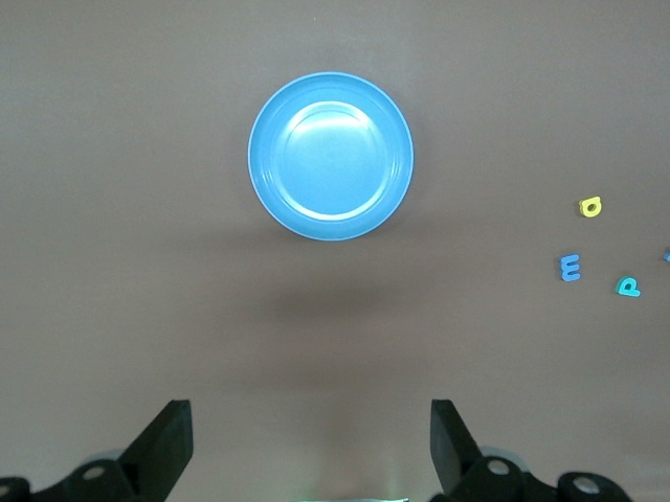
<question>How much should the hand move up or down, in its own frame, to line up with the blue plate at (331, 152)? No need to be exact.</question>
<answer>up: 16 cm</answer>
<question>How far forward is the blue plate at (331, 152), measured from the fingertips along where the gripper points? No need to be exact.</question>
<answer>35 cm</answer>
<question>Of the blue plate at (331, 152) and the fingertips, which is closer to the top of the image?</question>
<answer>the blue plate at (331, 152)</answer>
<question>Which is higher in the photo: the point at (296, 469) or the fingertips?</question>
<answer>the fingertips</answer>
